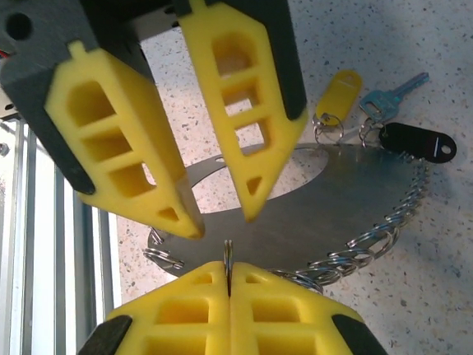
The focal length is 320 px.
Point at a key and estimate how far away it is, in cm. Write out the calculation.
Pixel: (378, 104)
Opposite edges: (365, 113), (422, 84)
Size in the image = √((422 - 365)² + (113 - 84)²) = 64 px
Physical size ≈ 4.5 cm
Distance from the camera = focal length × physical size / size in the image = 320 × 4.5 / 64 = 22.5 cm
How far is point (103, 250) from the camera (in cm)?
25.3
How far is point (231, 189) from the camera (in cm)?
24.1
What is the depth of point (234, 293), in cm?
7.2
